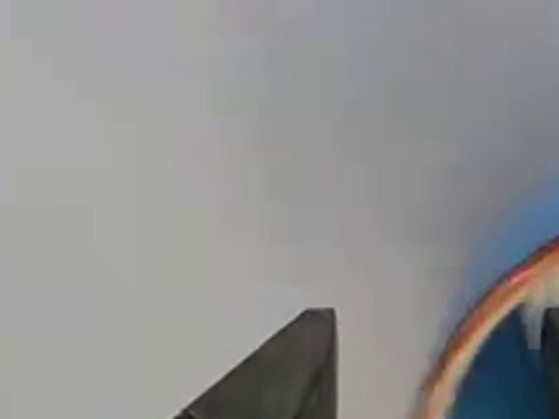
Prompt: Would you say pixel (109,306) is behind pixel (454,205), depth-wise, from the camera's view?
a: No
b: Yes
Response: b: Yes

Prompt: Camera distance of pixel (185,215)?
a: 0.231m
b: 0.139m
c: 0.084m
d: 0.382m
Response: a: 0.231m

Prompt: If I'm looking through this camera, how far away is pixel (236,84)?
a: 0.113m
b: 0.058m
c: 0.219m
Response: c: 0.219m

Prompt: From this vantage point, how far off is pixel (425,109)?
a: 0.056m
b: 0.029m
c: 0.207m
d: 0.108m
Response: c: 0.207m

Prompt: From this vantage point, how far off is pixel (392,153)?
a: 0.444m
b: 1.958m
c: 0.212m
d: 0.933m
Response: c: 0.212m

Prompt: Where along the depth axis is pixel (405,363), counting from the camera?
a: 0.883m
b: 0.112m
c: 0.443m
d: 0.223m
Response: d: 0.223m

